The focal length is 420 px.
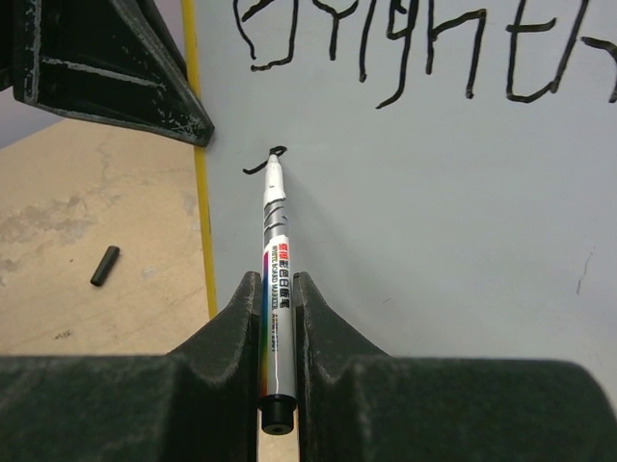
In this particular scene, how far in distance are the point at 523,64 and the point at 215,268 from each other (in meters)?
0.18

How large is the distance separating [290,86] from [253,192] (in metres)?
0.06

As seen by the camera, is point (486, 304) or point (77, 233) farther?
point (77, 233)

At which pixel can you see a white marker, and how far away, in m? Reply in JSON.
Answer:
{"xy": [276, 260], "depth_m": 0.146}

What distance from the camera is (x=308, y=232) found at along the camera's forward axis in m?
0.22

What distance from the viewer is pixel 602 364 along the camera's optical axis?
203 mm

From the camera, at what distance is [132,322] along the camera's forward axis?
0.35 metres

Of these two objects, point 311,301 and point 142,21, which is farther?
point 142,21

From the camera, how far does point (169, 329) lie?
34.7 cm

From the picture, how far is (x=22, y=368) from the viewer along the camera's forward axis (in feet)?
0.11

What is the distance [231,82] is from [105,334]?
25.6 cm

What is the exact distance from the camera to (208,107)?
0.21 m

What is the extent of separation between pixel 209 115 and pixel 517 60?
13.8cm

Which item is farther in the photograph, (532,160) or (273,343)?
(532,160)

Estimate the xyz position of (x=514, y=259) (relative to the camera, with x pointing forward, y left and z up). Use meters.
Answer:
(0.195, -0.093, -0.013)

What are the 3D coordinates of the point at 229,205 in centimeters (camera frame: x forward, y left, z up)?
(22.9, 4.4, 1.4)

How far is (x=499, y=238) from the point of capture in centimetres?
19.3

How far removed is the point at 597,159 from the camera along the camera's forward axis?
16.6cm
